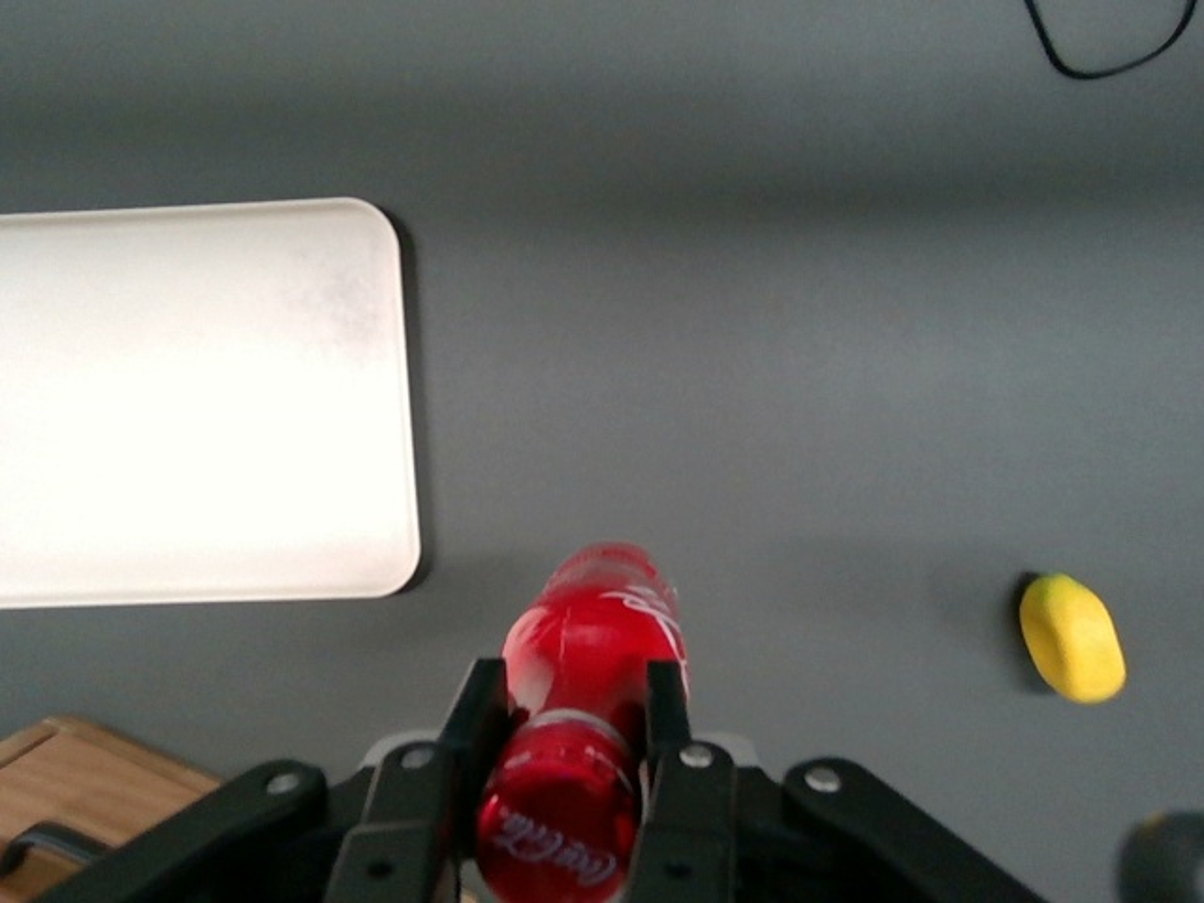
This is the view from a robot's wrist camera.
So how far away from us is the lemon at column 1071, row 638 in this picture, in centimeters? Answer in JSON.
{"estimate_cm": 45}
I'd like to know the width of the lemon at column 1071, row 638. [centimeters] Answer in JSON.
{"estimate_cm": 6}
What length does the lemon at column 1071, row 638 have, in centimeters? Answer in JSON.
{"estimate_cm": 8}
